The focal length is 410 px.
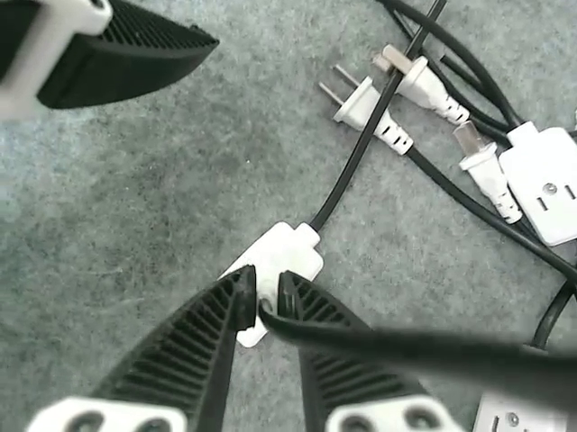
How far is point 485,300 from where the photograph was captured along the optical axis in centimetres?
19.1

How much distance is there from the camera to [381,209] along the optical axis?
188mm

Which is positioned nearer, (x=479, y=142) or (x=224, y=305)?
(x=224, y=305)

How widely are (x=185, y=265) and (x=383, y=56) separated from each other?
126mm

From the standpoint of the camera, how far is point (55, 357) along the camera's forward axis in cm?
16.6

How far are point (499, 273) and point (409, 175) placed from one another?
62mm

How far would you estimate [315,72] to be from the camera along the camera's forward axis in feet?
0.616

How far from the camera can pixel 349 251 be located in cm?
18.5

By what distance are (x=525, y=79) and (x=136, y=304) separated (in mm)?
208

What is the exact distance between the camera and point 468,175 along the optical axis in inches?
7.62

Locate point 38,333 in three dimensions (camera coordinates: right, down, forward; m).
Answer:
(-0.099, 0.049, 0.165)

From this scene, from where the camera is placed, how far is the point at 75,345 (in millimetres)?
167

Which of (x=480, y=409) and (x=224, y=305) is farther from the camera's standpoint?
(x=480, y=409)

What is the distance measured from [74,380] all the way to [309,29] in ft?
0.599

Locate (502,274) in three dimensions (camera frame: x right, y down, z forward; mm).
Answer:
(102, 29, 193)

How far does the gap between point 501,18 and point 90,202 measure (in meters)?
0.210

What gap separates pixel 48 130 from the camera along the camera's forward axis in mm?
170

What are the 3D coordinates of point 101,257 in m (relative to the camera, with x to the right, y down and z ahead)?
(-0.076, 0.019, 0.170)

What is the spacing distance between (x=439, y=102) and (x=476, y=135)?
0.078ft

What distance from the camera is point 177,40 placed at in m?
0.130

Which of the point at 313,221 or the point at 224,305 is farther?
the point at 313,221
